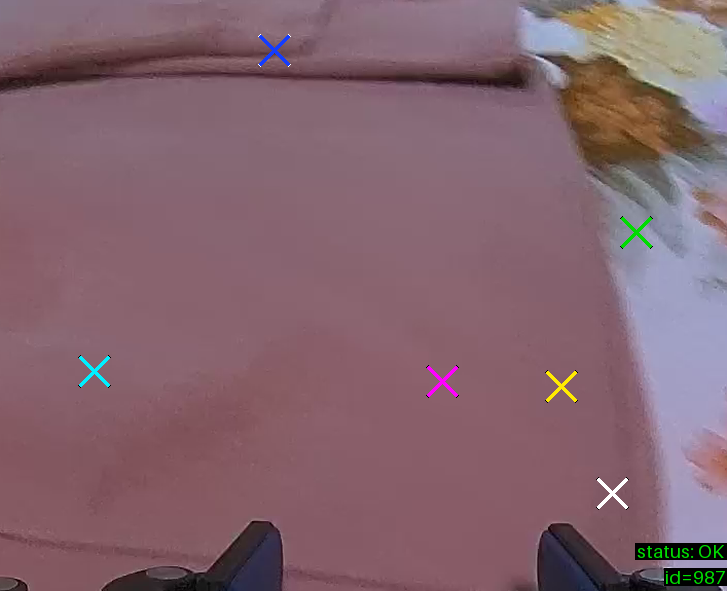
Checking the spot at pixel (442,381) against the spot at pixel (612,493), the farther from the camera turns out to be the spot at pixel (442,381).
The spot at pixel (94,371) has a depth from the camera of 21.8 cm.
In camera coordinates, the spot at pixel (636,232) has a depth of 28.4 cm.
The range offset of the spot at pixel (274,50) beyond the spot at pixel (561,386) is 17.4 cm.
